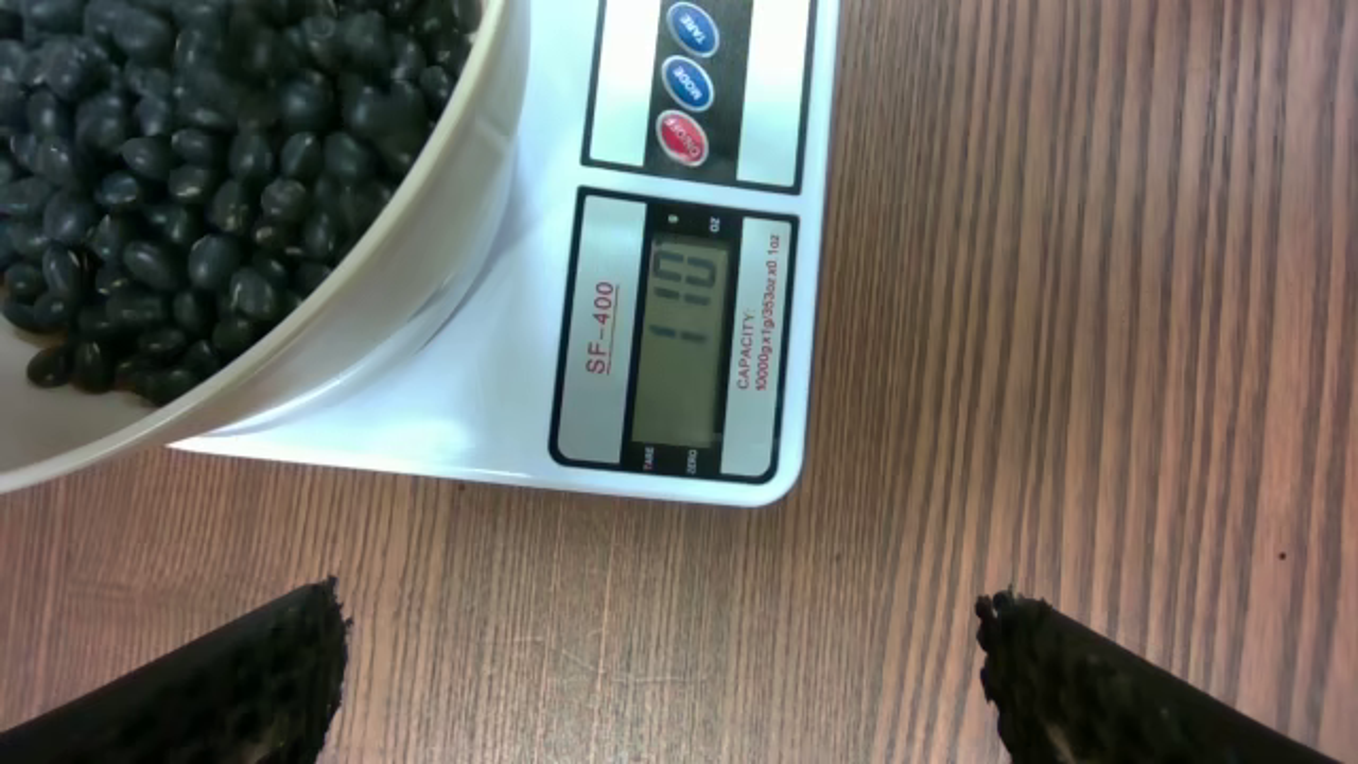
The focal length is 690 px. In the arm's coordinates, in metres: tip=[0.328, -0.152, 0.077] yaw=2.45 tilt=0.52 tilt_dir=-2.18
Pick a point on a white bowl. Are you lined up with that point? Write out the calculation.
White bowl: at (416, 255)
Where the gripper would land: (692, 533)
Error right in the picture ≈ -0.038 m
Error up in the picture ≈ 0.053 m
Picture right, in the arm's axes = (cos(yaw), sin(yaw)) = (cos(2.45), sin(2.45)) = (-0.770, 0.638)
Picture up, in the arm's axes = (-sin(yaw), cos(yaw)) = (-0.638, -0.770)
Move = error right · picture right + error up · picture up = -0.038 · (-0.770, 0.638) + 0.053 · (-0.638, -0.770) = (-0.005, -0.065) m
Target = tip + move = (0.328, -0.152) + (-0.005, -0.065) = (0.323, -0.217) m
Length of the move = √((-0.005)² + (-0.065)²) = 0.065 m
Lined up (within 0.02 m)? 0.065 ≥ 0.02, so no
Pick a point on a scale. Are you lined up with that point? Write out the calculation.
Scale: at (610, 374)
Where the gripper would land: (692, 533)
Error right in the picture ≈ -0.020 m
Error up in the picture ≈ 0.041 m
Picture right, in the arm's axes = (cos(yaw), sin(yaw)) = (cos(2.45), sin(2.45)) = (-0.770, 0.638)
Picture up, in the arm's axes = (-sin(yaw), cos(yaw)) = (-0.638, -0.770)
Move = error right · picture right + error up · picture up = -0.020 · (-0.770, 0.638) + 0.041 · (-0.638, -0.770) = (-0.011, -0.044) m
Target = tip + move = (0.328, -0.152) + (-0.011, -0.044) = (0.317, -0.196) m
Length of the move = √((-0.011)² + (-0.044)²) = 0.045 m
Lined up (within 0.02 m)? 0.045 ≥ 0.02, so no
